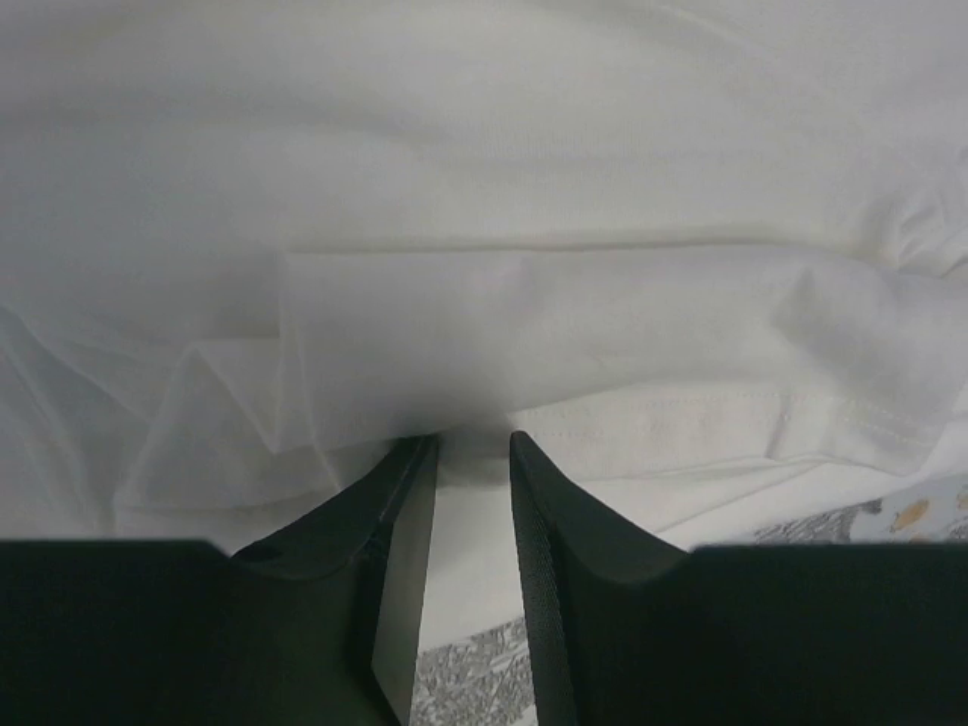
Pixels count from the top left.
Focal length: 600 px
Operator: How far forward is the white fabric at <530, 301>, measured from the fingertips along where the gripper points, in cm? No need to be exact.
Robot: 2 cm
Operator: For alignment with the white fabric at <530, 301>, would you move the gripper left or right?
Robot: Right
